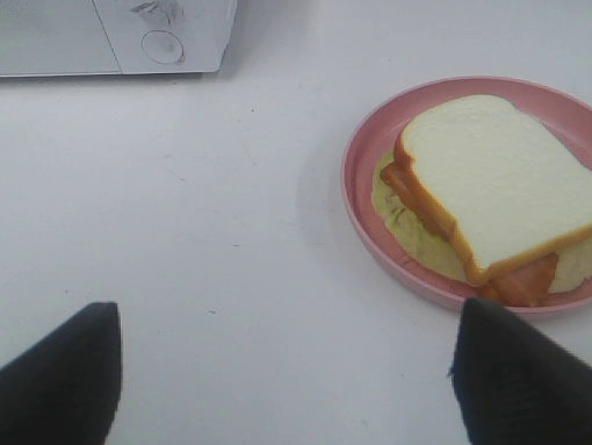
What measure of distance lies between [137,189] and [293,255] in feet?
0.469

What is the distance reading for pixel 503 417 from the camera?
10.2 centimetres

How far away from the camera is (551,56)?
52.6 centimetres

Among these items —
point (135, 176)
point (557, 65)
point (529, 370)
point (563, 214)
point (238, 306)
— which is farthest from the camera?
point (557, 65)

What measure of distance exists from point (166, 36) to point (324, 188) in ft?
0.632

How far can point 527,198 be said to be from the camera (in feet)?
1.206

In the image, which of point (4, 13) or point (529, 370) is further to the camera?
point (4, 13)

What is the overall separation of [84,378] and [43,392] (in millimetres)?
15

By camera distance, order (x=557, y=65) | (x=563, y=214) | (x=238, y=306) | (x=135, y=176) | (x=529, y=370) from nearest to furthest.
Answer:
(x=529, y=370), (x=563, y=214), (x=238, y=306), (x=135, y=176), (x=557, y=65)

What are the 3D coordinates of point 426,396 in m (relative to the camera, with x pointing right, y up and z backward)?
(0.077, -0.103, -0.353)

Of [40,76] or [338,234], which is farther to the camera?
[40,76]

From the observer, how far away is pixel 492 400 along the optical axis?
0.106 m

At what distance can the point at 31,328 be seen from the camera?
0.400 metres

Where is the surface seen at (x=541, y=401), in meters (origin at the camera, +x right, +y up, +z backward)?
(0.037, -0.027, -0.089)

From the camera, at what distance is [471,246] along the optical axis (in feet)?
1.150

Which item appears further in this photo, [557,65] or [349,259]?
[557,65]

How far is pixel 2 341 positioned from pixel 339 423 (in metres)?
0.231

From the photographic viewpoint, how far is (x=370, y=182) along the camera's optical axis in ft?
1.411

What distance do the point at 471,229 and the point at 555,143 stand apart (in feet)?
0.312

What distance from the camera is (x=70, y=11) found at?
476 millimetres

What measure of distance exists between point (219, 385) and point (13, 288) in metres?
0.173

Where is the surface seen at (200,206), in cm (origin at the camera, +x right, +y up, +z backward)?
(-7.5, 1.3, -45.1)

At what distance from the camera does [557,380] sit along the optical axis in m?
0.087
